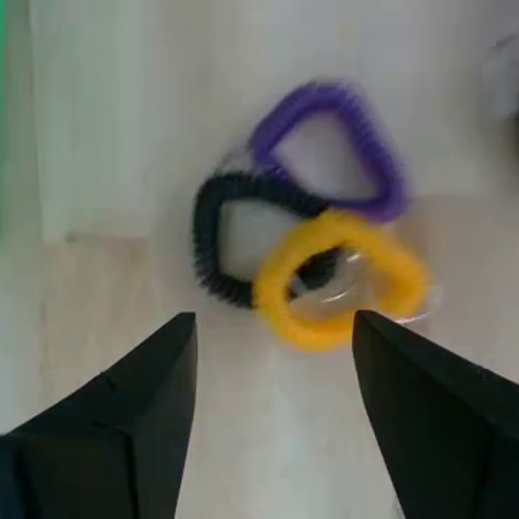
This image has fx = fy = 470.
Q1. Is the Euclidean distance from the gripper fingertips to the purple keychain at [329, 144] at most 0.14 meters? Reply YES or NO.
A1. YES

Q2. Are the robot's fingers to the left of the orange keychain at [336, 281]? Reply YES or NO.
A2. YES

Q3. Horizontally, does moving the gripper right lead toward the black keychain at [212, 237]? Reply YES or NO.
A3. NO

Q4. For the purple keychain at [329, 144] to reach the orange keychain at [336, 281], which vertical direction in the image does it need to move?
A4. Down

